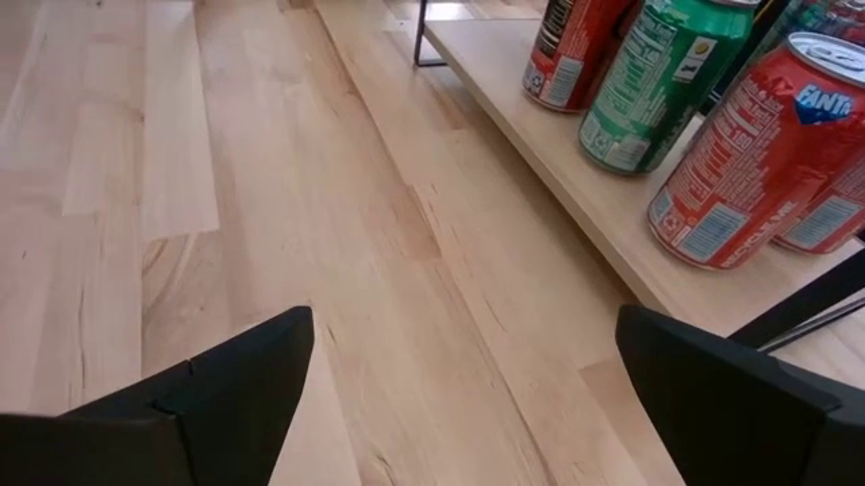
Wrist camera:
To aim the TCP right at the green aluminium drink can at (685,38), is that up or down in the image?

up

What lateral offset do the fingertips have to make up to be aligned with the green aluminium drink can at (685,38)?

right: 5.2 inches

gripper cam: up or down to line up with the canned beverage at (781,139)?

up

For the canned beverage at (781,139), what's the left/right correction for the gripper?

right: 6.0 inches

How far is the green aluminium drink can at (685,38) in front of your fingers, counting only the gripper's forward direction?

6.8 inches

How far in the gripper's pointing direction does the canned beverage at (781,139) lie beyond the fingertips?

4.4 inches

